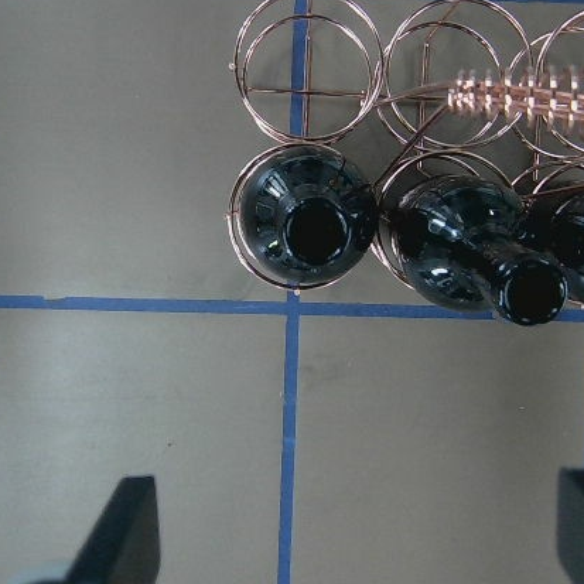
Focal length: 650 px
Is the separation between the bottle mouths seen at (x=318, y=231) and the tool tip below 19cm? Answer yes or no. yes
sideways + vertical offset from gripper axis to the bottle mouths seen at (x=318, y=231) left 0.7cm; up 5.6cm
